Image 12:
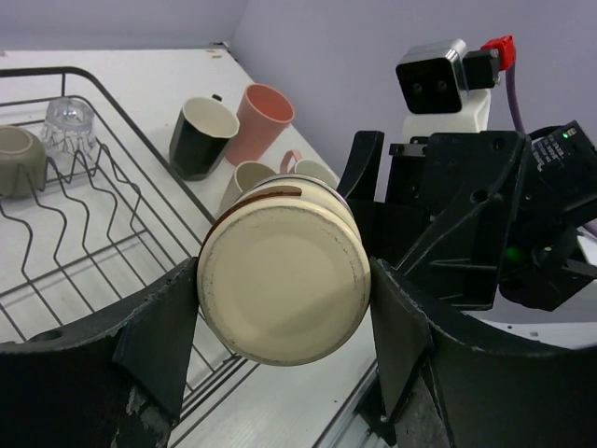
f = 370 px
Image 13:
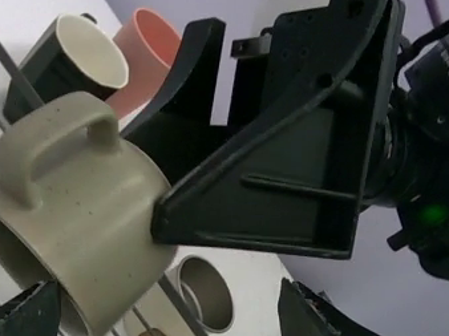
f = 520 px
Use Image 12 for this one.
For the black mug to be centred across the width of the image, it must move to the right.
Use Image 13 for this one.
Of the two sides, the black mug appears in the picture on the left.
